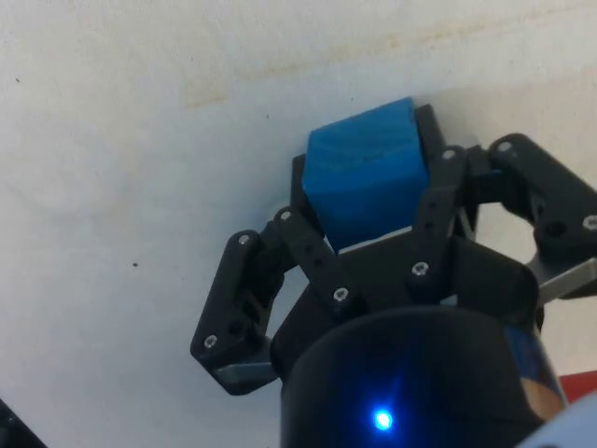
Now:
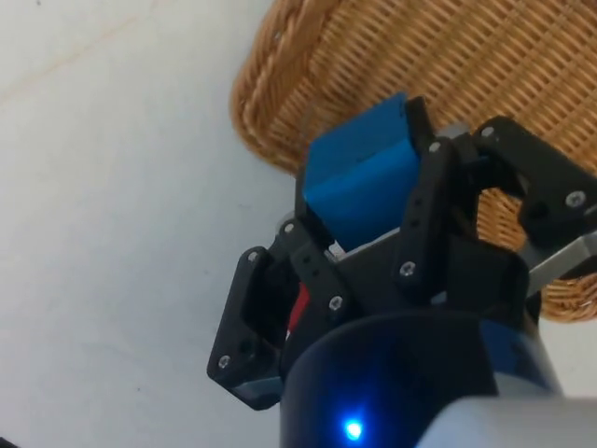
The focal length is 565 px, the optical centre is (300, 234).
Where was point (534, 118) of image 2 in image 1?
out of view
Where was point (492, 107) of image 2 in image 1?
out of view
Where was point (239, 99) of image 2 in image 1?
out of view
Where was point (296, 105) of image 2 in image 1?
out of view
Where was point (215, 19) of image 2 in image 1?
out of view
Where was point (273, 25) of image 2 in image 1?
out of view
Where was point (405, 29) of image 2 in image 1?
out of view
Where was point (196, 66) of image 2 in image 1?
out of view
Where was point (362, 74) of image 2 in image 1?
out of view
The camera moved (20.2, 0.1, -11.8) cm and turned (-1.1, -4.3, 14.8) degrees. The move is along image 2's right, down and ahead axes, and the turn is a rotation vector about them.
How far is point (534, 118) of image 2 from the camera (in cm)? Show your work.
Match in image 1: out of view, so can't triangulate
Estimated depth ≈ 35.5 cm
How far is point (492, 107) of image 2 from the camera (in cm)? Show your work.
Match in image 1: out of view, so can't triangulate
Estimated depth ≈ 35.0 cm
